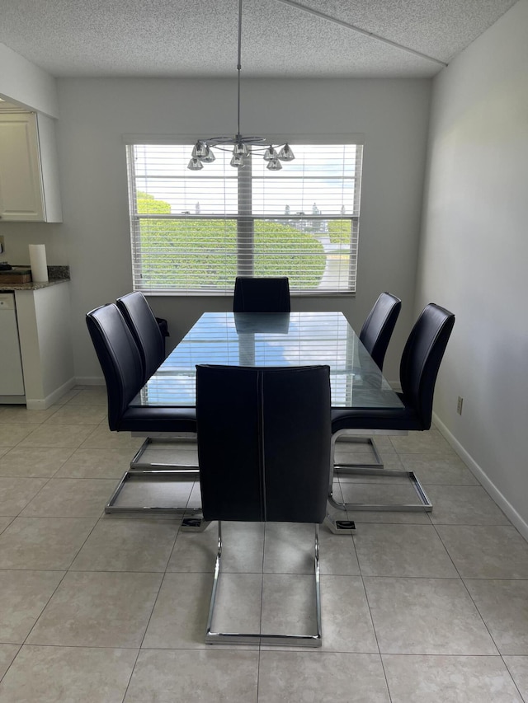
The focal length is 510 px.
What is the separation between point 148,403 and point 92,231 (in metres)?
2.82

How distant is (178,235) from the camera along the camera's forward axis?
14.0ft

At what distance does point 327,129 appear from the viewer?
13.2 feet

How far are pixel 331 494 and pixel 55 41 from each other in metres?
3.20

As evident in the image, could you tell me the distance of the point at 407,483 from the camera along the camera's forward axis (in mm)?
2814

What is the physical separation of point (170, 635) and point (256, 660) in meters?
0.31

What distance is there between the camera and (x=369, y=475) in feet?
9.50

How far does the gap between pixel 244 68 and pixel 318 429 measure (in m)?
3.09

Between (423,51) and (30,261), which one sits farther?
(30,261)

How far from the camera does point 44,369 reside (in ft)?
12.9

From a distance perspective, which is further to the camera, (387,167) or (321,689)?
(387,167)

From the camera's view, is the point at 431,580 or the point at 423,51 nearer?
the point at 431,580

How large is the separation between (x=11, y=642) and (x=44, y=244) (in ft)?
10.8

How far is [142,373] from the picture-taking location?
2.79m

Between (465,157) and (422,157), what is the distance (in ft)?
3.06

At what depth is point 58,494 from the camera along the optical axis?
266 centimetres

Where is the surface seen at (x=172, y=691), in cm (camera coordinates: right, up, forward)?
(-28, -102, 152)

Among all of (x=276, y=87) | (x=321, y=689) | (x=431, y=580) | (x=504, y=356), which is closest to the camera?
(x=321, y=689)

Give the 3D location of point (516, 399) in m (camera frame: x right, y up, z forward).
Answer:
(1.23, -0.23, 2.46)

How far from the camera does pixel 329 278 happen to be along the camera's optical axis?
14.1 ft

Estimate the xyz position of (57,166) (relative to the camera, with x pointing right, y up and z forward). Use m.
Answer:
(-1.68, 1.50, 4.11)

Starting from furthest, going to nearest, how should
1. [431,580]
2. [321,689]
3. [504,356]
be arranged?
[504,356] → [431,580] → [321,689]

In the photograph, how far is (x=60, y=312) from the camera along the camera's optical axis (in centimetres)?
419
